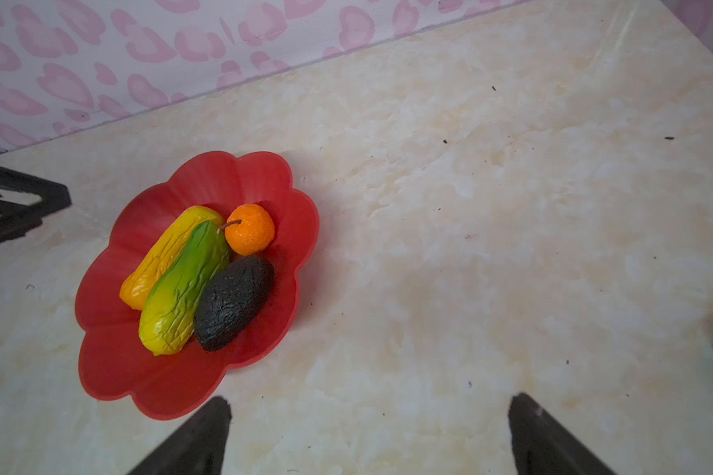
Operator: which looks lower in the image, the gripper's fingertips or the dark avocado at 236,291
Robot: the gripper's fingertips
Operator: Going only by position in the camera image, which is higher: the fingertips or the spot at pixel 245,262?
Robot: the spot at pixel 245,262
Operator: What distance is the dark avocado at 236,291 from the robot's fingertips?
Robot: 207 millimeters
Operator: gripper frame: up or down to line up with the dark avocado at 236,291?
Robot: down
